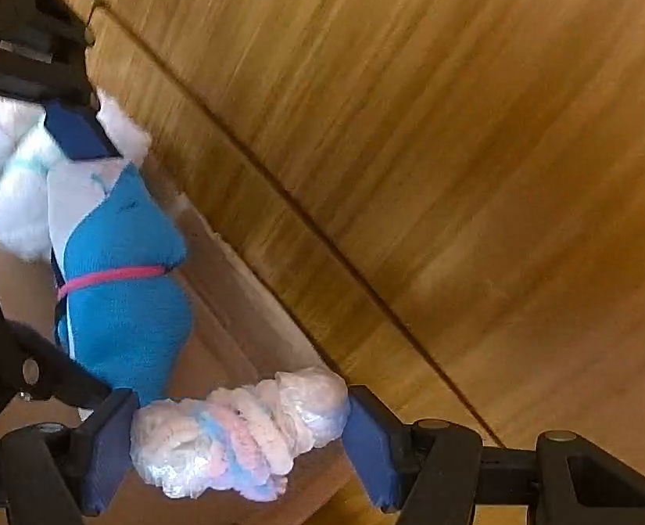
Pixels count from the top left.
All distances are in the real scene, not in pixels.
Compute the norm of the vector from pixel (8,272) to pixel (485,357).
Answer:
8.1 inches
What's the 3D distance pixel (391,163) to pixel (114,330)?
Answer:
4.6 inches
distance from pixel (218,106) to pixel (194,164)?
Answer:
1.3 inches
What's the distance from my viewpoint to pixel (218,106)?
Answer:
10.1 inches
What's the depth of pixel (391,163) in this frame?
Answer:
8.5 inches
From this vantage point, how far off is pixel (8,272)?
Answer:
9.3 inches
